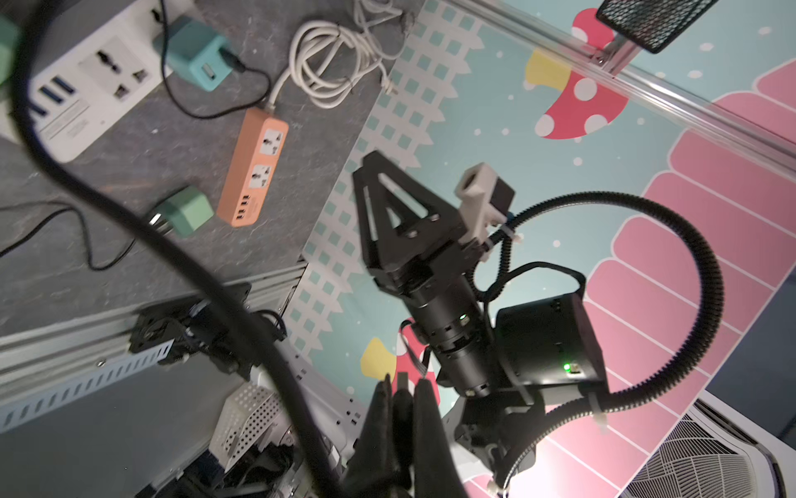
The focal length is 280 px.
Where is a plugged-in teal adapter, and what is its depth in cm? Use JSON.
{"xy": [195, 59], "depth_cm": 21.6}
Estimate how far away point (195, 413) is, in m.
0.65
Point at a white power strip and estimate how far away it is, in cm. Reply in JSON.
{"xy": [100, 78], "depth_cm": 20.6}
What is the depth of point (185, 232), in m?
0.34
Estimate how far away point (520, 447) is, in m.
0.20
